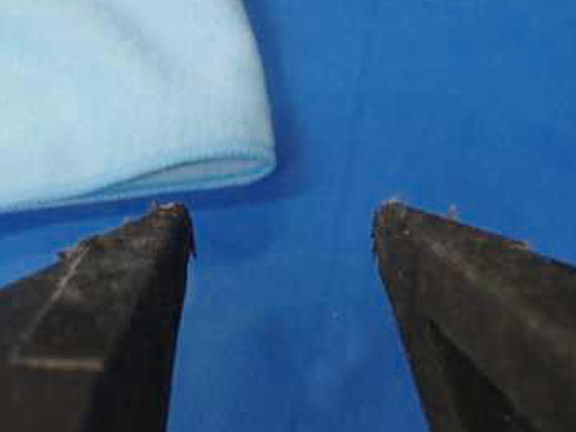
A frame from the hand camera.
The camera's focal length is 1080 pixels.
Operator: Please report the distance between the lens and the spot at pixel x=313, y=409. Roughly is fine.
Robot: Approximately 31 centimeters
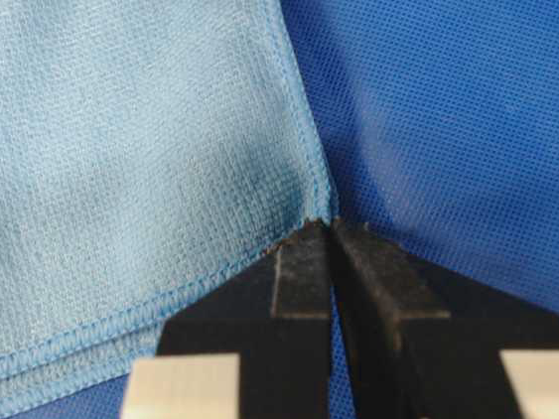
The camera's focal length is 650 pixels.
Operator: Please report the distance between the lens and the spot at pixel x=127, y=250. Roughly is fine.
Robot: Approximately 17 centimeters
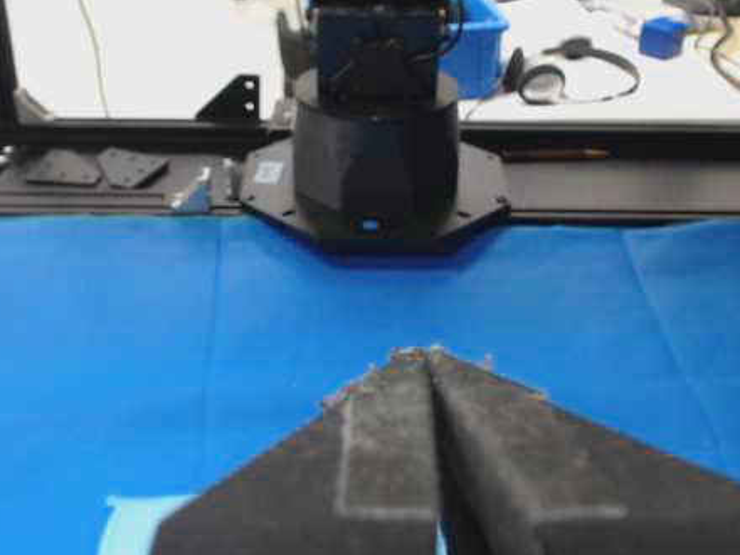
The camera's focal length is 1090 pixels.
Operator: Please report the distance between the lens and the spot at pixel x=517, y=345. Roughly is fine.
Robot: Approximately 66 centimeters
